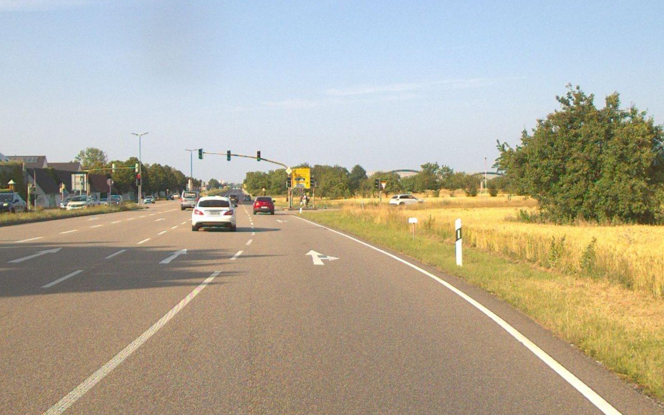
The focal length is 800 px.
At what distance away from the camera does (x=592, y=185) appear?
3222cm

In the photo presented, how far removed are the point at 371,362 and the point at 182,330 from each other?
8.75 feet

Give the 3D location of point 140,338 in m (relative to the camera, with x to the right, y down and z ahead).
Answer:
(-2.04, 1.33, 8.45)

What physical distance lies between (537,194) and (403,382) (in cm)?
3111

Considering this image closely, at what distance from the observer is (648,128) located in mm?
33368

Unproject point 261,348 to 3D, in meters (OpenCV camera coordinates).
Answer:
(-0.72, 1.36, 8.09)

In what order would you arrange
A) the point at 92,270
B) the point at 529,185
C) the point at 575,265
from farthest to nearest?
the point at 529,185, the point at 575,265, the point at 92,270

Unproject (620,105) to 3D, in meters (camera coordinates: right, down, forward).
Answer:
(11.71, -3.93, 32.63)

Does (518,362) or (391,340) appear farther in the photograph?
(391,340)

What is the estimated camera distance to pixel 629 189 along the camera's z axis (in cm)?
3005

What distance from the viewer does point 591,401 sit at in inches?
243

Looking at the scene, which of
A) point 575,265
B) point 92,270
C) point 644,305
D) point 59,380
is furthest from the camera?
point 575,265

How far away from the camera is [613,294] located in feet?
42.6

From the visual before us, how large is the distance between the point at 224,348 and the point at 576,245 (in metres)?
11.7

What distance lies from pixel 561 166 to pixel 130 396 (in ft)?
94.6

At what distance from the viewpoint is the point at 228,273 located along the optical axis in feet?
51.7

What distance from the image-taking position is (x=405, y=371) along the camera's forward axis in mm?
7187

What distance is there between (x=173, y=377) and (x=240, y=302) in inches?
184

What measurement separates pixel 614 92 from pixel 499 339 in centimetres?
2652

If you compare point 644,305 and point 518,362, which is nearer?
point 518,362

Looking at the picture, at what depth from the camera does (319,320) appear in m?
9.90

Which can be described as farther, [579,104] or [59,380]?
[579,104]

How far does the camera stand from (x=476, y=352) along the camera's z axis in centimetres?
795
